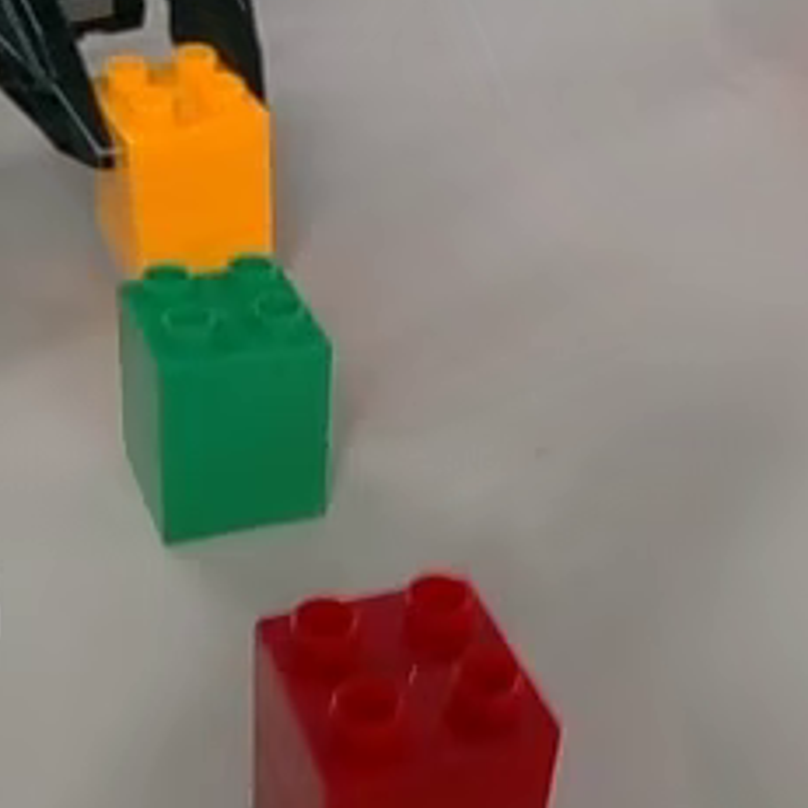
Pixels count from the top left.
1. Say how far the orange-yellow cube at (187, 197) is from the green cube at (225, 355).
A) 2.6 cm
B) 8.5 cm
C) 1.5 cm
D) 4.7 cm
B
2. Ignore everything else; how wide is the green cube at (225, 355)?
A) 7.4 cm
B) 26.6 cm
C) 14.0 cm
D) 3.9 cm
D
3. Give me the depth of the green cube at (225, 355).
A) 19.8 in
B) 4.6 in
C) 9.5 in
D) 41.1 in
C
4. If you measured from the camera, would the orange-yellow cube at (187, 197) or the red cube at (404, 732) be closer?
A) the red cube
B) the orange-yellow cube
A
